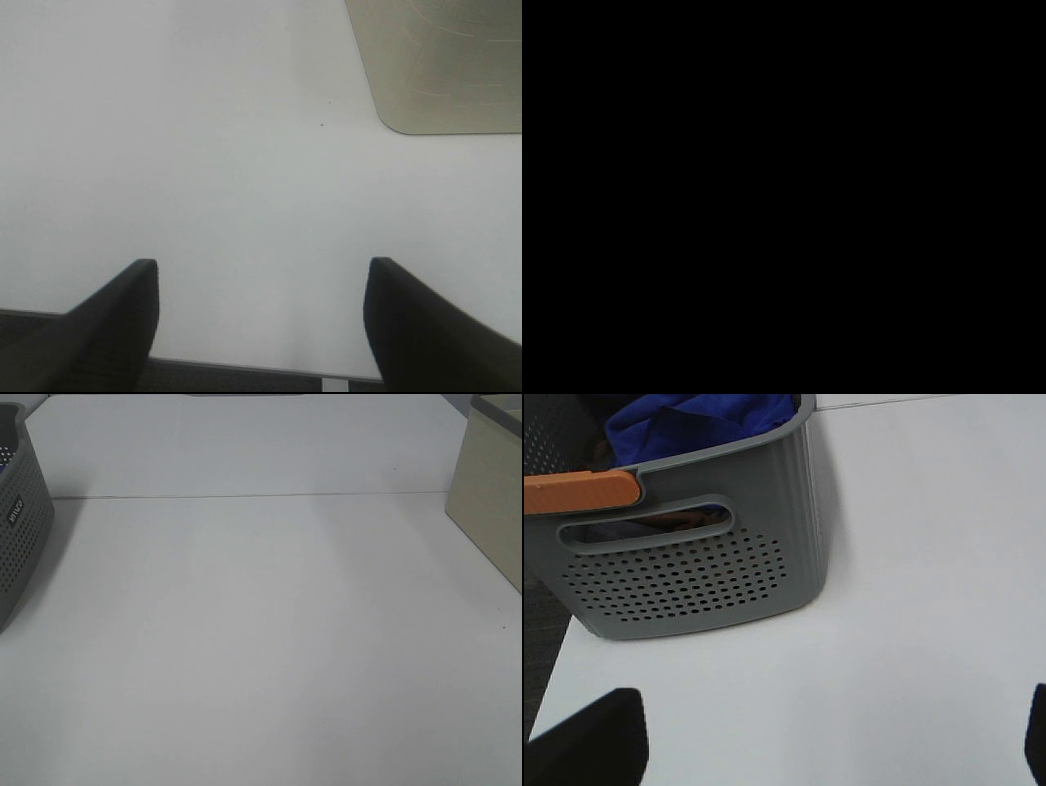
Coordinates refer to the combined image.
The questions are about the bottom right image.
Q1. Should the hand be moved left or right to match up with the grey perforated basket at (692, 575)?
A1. left

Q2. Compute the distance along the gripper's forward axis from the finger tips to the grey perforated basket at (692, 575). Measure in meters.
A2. 0.27

